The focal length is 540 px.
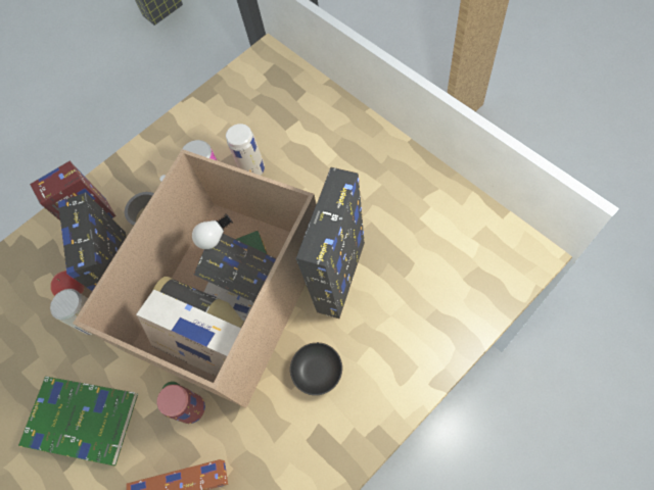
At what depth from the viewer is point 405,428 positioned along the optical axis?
3.468ft

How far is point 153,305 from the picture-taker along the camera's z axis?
101.6 centimetres

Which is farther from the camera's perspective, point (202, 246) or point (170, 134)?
point (170, 134)

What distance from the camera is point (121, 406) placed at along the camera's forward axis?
43.80 inches

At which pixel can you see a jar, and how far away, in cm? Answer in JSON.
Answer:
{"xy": [181, 404], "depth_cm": 100.3}

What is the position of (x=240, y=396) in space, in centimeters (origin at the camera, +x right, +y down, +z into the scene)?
(-16.6, 29.1, 104.3)

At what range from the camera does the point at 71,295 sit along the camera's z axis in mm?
1113

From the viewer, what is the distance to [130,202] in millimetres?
1282

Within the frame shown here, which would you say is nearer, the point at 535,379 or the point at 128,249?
the point at 128,249

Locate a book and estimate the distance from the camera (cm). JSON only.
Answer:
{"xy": [79, 421], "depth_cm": 110.9}

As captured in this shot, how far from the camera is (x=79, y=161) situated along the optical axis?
246.7 cm

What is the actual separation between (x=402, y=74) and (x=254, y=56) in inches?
20.13

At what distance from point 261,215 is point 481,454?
1147 millimetres

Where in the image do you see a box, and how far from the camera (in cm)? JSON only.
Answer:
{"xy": [235, 267], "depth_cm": 108.4}

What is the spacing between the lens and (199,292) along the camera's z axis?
3.713 feet

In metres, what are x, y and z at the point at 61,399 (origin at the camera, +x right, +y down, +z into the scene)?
(-0.552, 0.322, 1.131)

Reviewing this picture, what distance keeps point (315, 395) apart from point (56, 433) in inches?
20.99

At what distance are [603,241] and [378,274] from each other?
127.4cm

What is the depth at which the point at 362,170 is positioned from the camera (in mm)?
1310

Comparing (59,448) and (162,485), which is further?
(59,448)
